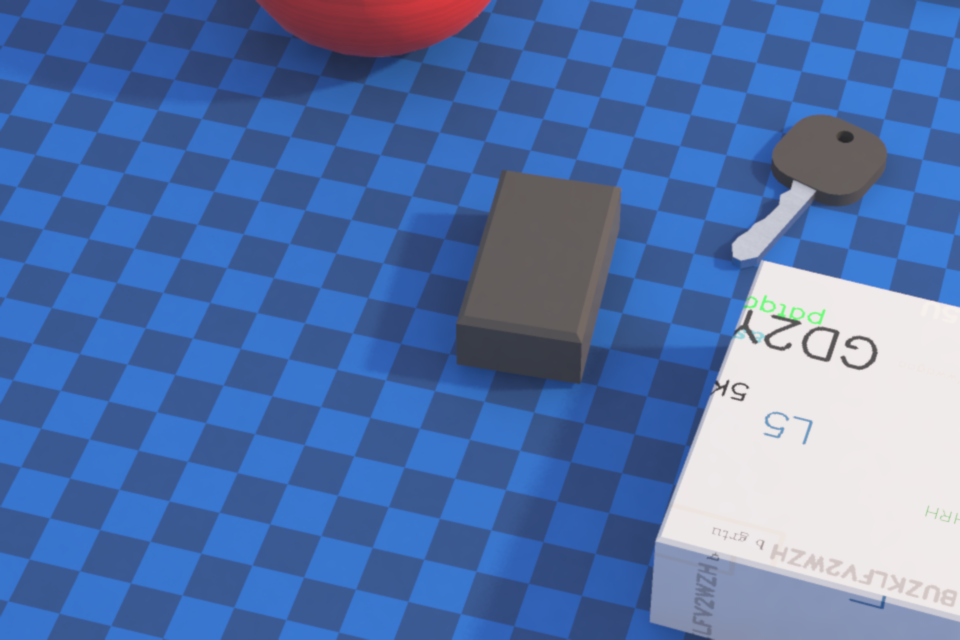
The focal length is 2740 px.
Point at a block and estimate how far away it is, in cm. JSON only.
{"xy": [539, 277], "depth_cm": 56.8}
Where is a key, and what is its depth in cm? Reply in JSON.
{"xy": [814, 177], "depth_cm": 60.5}
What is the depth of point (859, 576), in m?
0.502
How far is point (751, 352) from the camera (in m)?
0.539
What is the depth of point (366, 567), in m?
0.537
